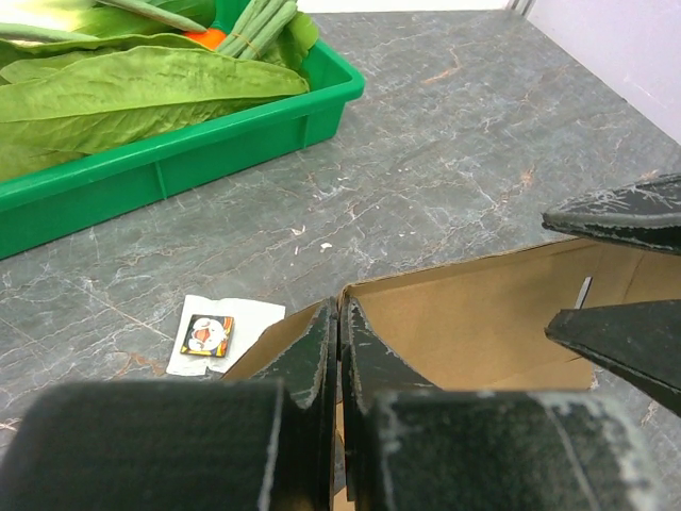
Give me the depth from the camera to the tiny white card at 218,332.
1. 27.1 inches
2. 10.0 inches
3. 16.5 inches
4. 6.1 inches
2.
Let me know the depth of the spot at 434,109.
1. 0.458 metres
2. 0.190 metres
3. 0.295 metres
1.
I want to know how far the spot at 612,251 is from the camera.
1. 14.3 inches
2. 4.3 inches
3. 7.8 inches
3.
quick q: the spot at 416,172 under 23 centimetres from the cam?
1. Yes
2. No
2.
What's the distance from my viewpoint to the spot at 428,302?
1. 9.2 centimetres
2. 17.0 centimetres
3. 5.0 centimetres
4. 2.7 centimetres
2.
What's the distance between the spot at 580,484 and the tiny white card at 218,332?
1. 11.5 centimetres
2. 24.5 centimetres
2.
